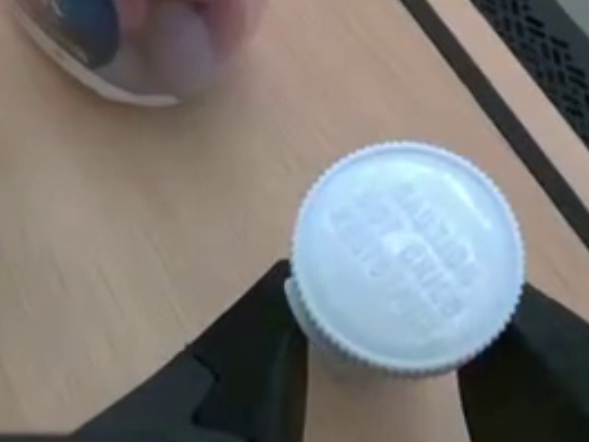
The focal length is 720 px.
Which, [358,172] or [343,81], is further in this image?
[343,81]

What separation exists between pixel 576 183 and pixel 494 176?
0.154 feet

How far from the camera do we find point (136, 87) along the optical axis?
0.135 m

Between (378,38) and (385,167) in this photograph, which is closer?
(385,167)

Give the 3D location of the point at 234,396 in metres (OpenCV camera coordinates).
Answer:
(-0.006, 0.016, 0.068)

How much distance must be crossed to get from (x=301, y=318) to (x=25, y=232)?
0.074 meters

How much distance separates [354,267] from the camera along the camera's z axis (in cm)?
7.7

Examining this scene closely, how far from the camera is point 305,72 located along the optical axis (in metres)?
0.153

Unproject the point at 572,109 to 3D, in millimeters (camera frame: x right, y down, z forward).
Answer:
(205, -82, 520)

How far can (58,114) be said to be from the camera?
14.5 cm

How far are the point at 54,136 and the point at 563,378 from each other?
0.357 ft

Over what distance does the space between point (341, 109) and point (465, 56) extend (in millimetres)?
56

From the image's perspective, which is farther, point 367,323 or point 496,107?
point 496,107

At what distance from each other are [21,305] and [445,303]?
0.285ft

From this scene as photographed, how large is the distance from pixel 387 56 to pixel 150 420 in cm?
11.4

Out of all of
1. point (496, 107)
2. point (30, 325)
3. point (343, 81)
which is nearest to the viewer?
point (30, 325)

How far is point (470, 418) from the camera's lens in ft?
0.320

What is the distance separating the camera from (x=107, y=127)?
0.145m

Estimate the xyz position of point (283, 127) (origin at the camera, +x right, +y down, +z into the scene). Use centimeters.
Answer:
(-0.2, -2.0, 14.9)

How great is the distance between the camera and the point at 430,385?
13.6cm

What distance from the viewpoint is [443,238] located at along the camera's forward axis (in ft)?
0.256

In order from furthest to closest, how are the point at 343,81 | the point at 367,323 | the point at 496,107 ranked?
the point at 496,107
the point at 343,81
the point at 367,323

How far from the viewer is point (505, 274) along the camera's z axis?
7.8 centimetres
